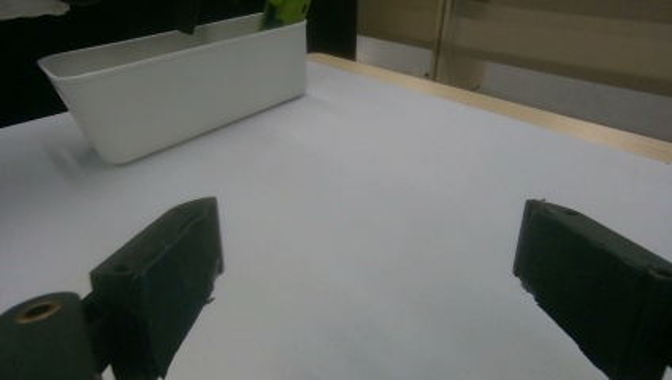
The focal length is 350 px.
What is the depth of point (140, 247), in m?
0.065
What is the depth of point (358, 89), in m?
0.492
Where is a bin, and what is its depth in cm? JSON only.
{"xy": [181, 81], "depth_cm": 34.7}
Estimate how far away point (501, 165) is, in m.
0.329
